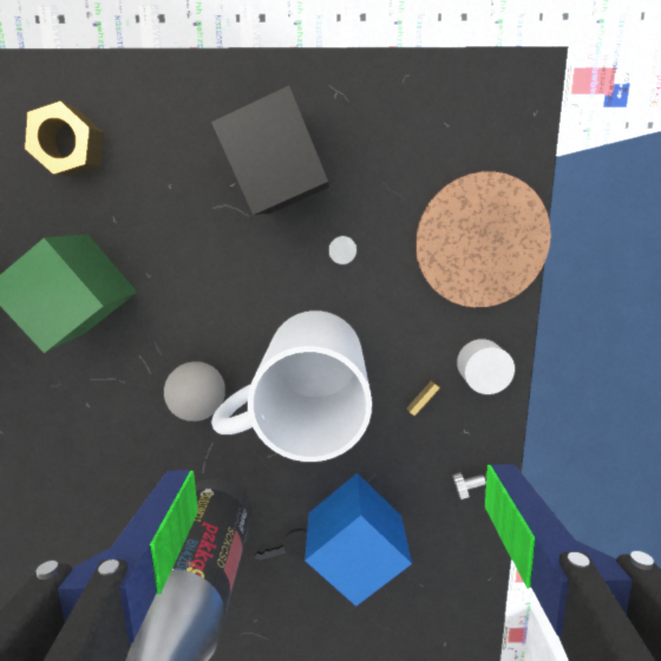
Question: Check the photo: how much farther is the cylinder near (485, 366) than the bottle near (197, 580)?
Answer: approx. 1.9 in

Question: Check the photo: how much farther is the ball near (194, 391) than the block near (272, 152)?
Answer: approx. 2.5 in

Question: Check the photo: how much farther is the surface at (532, 420) than the mug near (305, 391)?
Answer: approx. 30.1 in

Question: Which is closer: the surface at (289, 512), the cube near (357, 541)?
Answer: the cube near (357, 541)

Question: the surface at (588, 269) further from lens than the surface at (359, 254)
(yes/no)
Answer: yes

Question: Work out how far the coin near (342, 249) is from the camera's viewpoint.
Answer: approx. 13.1 in

Question: As seen in the photo, which lies farther from the camera: the surface at (24, 196) or the surface at (56, 480)?
Answer: the surface at (56, 480)

Question: Depth reading at the surface at (113, 60)?
Answer: approx. 12.0 in

